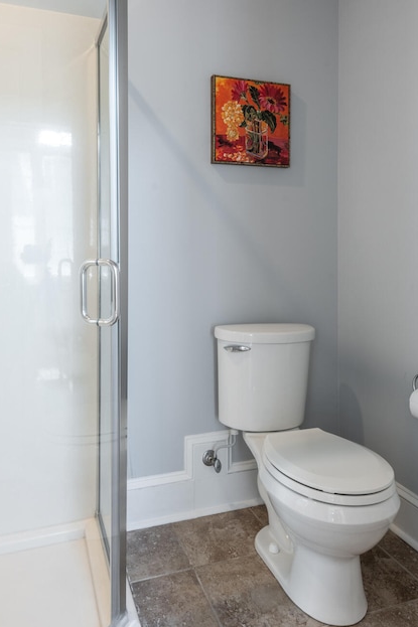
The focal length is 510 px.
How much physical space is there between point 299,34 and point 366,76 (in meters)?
0.36

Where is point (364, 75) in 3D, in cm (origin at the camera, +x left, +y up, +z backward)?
(-64, 98, -203)

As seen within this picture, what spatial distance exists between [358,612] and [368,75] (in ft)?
6.28

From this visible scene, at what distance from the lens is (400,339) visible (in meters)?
1.89

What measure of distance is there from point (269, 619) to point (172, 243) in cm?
131

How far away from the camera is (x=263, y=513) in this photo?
2129 mm

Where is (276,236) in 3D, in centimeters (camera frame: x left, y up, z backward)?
(-29, 34, -216)

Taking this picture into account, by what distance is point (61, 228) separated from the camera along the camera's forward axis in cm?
152

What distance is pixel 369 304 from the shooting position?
2067mm

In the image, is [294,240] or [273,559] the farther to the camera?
[294,240]

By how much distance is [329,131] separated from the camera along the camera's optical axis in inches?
87.0

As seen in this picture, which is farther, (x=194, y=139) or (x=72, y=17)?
(x=194, y=139)

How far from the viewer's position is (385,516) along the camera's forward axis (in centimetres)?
136

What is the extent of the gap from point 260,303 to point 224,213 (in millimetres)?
407

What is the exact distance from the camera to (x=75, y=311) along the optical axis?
1529 millimetres

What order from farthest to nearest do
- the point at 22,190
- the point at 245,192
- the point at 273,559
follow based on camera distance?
the point at 245,192 > the point at 273,559 > the point at 22,190

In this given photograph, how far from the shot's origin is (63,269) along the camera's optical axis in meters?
1.52

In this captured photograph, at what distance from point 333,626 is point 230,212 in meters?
1.47

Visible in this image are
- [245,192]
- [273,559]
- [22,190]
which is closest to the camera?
[22,190]

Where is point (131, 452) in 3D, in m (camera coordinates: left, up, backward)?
(0.30, -0.54, -2.05)

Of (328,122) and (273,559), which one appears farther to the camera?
(328,122)

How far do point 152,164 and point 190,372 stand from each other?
84cm

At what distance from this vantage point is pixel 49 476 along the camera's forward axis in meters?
1.64
